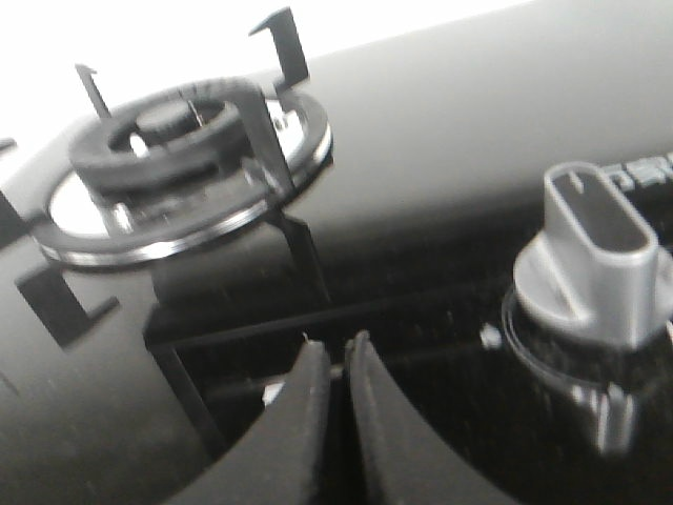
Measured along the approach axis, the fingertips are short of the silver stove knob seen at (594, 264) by 2 cm.
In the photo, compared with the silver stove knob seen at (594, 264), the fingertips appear lower.
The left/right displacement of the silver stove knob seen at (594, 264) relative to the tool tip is 6 cm right.
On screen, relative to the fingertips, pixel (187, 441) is lower.
